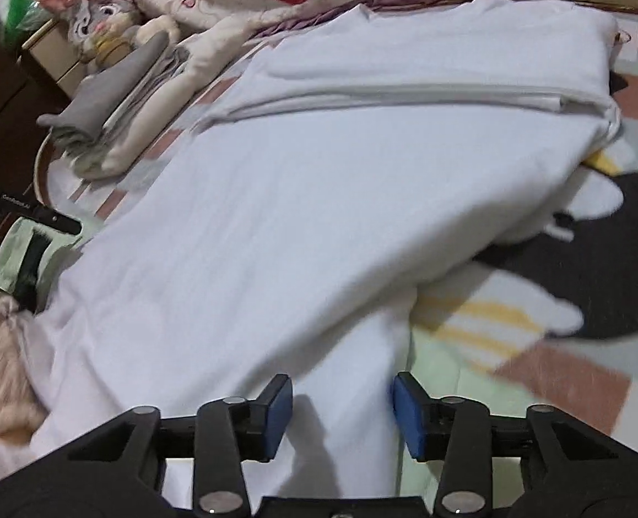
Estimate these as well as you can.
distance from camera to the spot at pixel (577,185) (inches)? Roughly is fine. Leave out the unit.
8
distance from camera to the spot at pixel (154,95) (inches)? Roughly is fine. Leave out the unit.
25
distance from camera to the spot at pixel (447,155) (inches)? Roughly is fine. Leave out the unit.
10
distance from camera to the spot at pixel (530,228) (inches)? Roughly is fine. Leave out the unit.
8
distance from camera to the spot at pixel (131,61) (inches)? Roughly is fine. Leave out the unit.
25
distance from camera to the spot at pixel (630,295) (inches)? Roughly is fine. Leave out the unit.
6
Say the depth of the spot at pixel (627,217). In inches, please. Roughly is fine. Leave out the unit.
7
